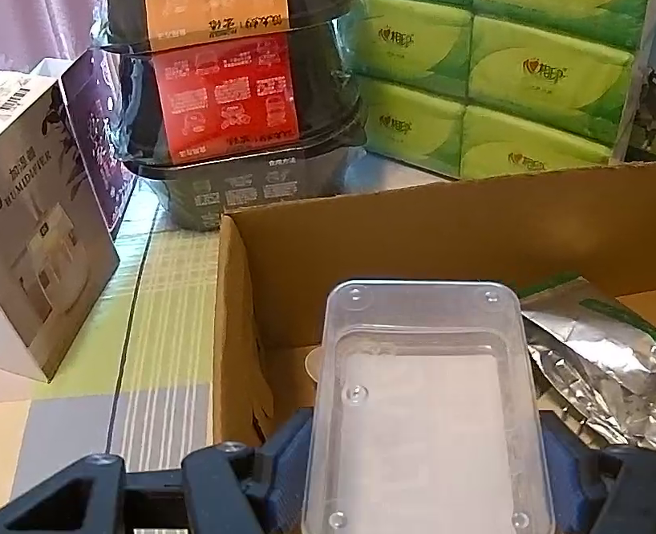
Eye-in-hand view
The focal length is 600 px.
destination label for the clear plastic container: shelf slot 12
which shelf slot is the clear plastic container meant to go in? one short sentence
it should go in shelf slot 12.
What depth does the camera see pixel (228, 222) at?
0.333 meters
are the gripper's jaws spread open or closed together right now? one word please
open
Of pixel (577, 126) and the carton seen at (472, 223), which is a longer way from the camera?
pixel (577, 126)
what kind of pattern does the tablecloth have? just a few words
checks with thin stripes
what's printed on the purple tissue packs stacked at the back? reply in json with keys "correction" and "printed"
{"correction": "the tissue packs are green, not purple", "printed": "a red heart-shaped logo with chinese characters"}
